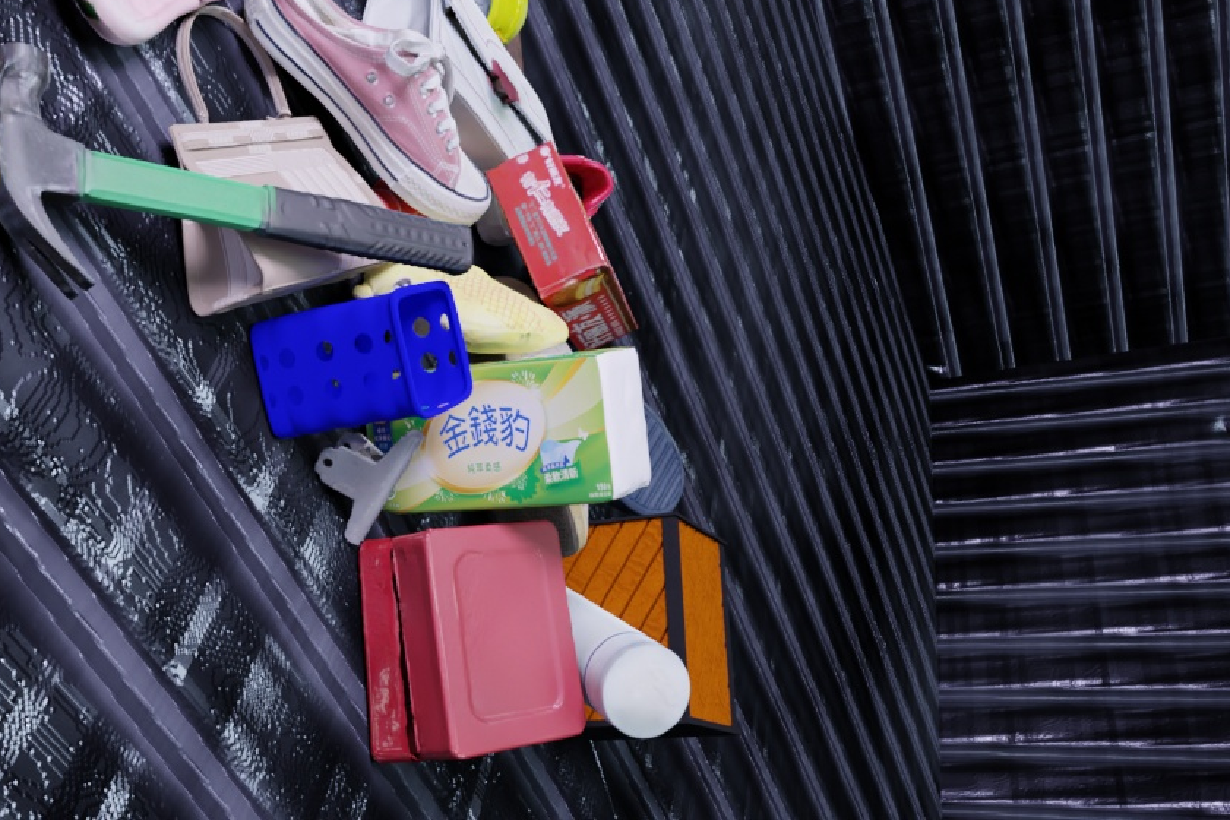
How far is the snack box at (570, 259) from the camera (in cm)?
111.4
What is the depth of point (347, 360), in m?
0.843
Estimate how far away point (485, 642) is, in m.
0.879
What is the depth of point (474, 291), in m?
0.957
